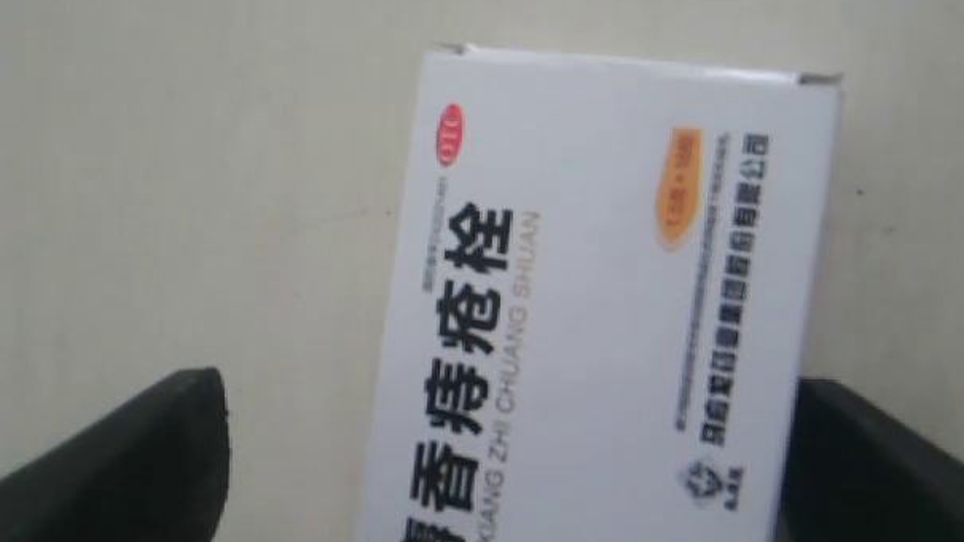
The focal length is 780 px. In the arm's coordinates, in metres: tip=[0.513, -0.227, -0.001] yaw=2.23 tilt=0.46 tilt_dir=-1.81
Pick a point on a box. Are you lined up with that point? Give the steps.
Box: pixel (611, 217)
Going straight down, the gripper lands at: (518, 430)
Gap right in the image ≈ 0.016 m
Gap up in the image ≈ 0.032 m
Image right, in the arm's axes = (cos(yaw), sin(yaw)) = (cos(2.23), sin(2.23)) = (-0.612, 0.790)
Image up, in the arm's axes = (-sin(yaw), cos(yaw)) = (-0.790, -0.612)
Move = gap right · image right + gap up · image up = 0.016 · (-0.612, 0.790) + 0.032 · (-0.790, -0.612) = (-0.035, -0.007) m
New position = tip + move = (0.513, -0.227) + (-0.035, -0.007) = (0.478, -0.234) m
Length of the move = √((-0.035)² + (-0.007)²) = 0.036 m
Lined up (within 0.02 m)? 0.036 ≥ 0.02, so no
